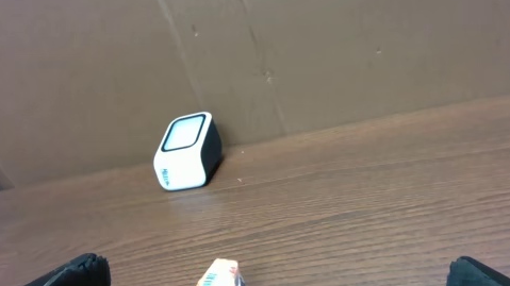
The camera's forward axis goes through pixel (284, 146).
how far is the white barcode scanner from the camera along each axis (x right, y up, z backward)? give three numbers in centimeters.
Answer:
(-15.7, -2.2, -55.5)
